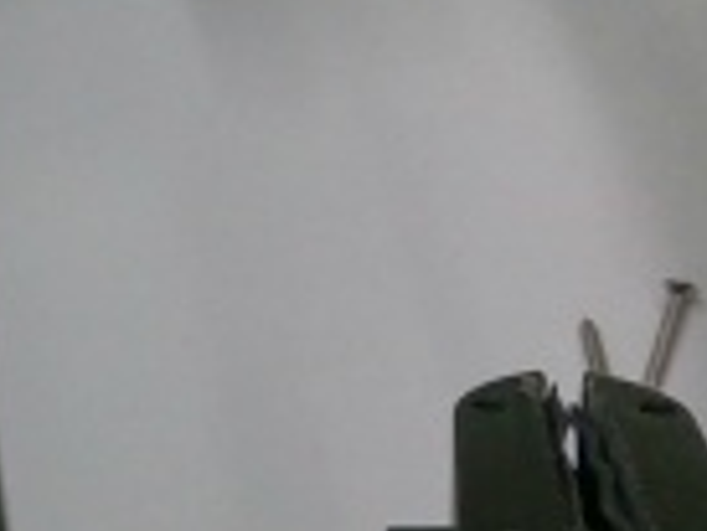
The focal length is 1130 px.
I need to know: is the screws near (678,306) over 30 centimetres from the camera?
Nope
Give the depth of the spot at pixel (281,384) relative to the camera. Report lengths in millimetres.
Approximately 230 millimetres
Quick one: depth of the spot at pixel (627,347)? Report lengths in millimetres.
Approximately 216 millimetres
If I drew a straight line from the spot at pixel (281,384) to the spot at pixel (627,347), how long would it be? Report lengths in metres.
Approximately 0.070 metres
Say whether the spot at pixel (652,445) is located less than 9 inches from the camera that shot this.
Yep
